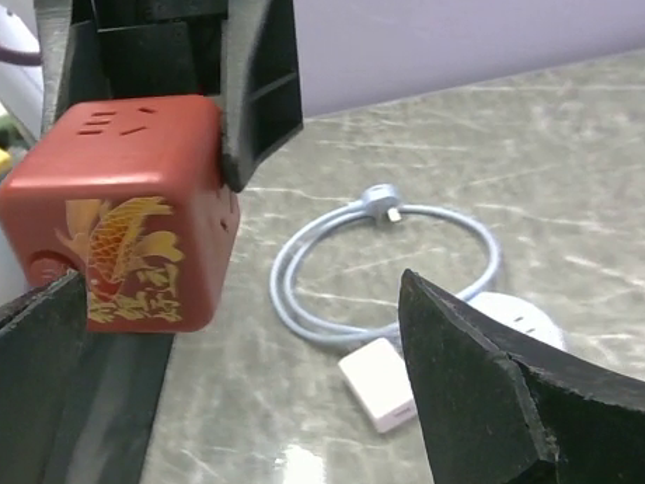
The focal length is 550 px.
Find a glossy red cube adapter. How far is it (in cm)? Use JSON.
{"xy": [118, 198], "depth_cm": 14.3}
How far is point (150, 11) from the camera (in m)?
0.235
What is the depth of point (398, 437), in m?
0.407
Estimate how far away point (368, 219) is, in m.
0.586
